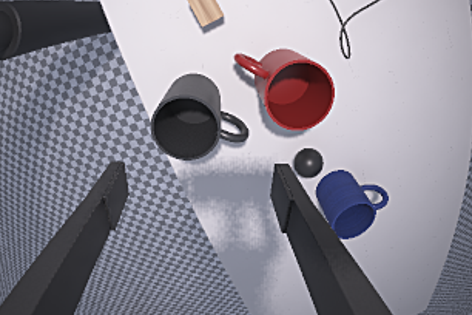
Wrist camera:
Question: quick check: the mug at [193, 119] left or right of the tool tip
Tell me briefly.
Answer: Looks like left.

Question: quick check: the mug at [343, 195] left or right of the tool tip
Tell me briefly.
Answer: Looks like right.

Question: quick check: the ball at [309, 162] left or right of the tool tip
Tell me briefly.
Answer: Looks like right.

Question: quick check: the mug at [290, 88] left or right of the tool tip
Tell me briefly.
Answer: Looks like right.

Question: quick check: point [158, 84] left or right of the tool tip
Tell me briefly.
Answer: Looks like left.

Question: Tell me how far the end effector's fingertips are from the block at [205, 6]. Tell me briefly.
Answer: My estimate: 0.236 meters.

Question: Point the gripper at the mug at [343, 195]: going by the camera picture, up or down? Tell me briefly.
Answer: Down, toward the mug at [343, 195].

